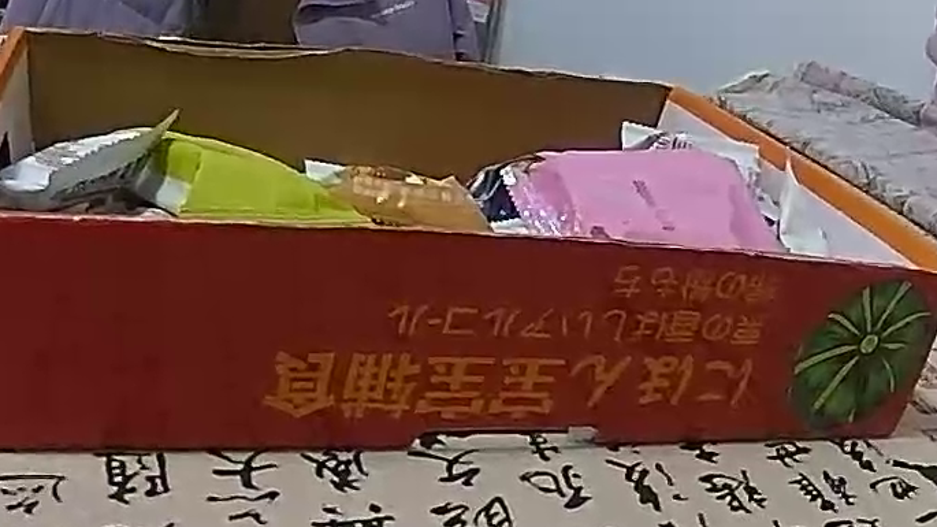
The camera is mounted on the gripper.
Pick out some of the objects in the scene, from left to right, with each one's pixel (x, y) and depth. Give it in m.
green snack packet: [188, 175]; 0.312 m
pink snack packet: [685, 197]; 0.329 m

